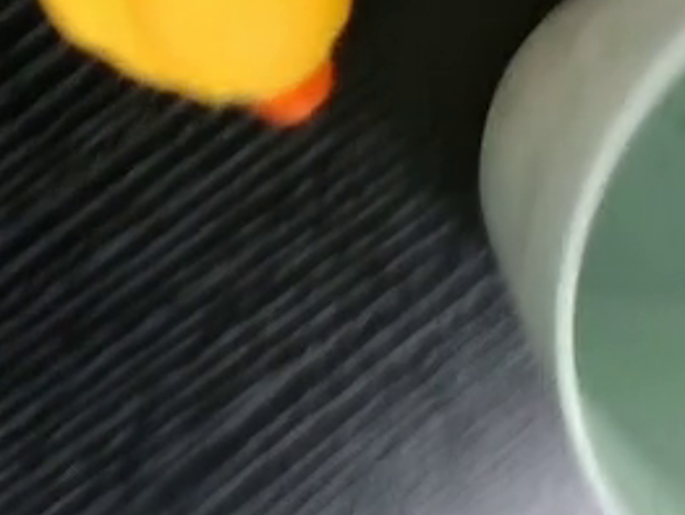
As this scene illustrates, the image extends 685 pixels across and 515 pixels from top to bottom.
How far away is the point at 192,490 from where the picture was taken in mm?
266

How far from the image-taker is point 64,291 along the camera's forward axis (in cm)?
25.9

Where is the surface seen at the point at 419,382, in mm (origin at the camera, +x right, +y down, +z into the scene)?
(13, 21, 269)

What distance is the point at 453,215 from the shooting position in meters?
0.267

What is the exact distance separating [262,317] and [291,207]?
1.9 cm

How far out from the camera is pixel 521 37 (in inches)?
10.28

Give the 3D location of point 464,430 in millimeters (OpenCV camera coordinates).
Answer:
(21, 29, 272)

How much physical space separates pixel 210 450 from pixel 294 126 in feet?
0.184

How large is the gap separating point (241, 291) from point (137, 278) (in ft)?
0.057

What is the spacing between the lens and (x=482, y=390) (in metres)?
0.271

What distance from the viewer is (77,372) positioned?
10.27 inches

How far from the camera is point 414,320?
26.7 cm

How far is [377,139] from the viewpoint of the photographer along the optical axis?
0.861 feet

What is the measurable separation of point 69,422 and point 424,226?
6.8 cm

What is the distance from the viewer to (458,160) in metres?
0.265

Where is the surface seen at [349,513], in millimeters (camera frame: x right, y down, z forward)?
(1, 44, 271)
